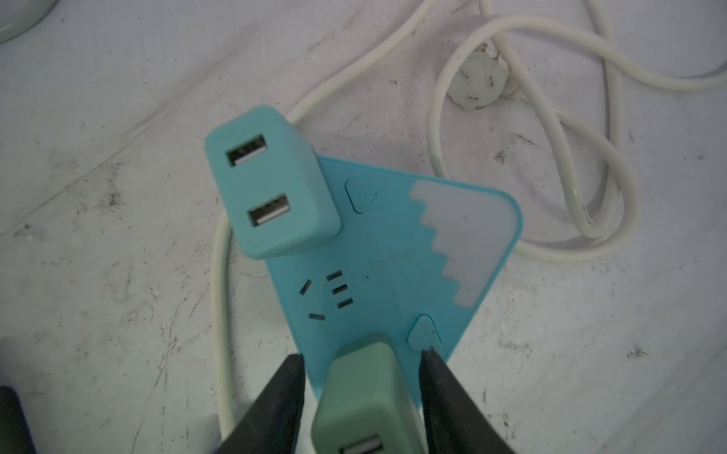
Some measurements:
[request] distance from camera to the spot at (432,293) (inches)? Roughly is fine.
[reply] About 4 in
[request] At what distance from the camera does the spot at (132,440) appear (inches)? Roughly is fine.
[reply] About 5 in
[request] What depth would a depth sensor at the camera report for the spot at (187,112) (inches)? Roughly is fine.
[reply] About 6 in
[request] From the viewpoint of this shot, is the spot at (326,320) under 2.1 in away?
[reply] No
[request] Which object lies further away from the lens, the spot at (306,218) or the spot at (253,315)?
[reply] The spot at (253,315)
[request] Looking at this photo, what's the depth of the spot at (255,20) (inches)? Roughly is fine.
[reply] About 6 in
